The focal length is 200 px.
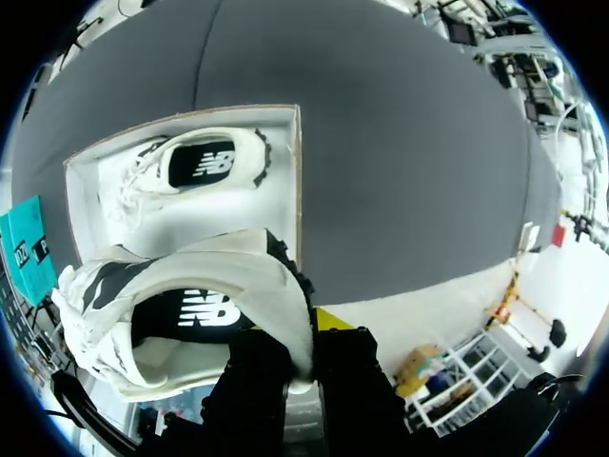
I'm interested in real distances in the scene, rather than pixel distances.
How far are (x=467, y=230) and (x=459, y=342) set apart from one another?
357.4cm

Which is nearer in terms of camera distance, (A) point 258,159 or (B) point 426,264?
(A) point 258,159

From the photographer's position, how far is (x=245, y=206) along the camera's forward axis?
0.962ft

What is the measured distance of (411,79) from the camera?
0.873ft

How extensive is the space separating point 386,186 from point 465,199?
0.865 ft

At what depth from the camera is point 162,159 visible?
15.7 cm

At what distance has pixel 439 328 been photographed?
1958 millimetres

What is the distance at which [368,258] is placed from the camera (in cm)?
37.0

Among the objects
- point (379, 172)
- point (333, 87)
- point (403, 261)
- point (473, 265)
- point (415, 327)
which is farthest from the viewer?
point (415, 327)

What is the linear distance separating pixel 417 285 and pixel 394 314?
147.8 centimetres

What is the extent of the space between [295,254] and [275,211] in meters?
0.098

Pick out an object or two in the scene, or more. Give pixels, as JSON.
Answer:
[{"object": "shoe", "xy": [182, 300]}]

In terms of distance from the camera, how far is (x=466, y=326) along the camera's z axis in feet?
7.307

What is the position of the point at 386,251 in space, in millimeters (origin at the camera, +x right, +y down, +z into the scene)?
(161, 36, 374)

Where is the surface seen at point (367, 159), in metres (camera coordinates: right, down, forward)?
(0.104, -0.124, 0.308)

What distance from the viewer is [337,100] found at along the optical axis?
0.267m

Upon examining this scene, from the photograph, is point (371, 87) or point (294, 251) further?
point (371, 87)

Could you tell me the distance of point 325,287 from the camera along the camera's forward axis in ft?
1.220
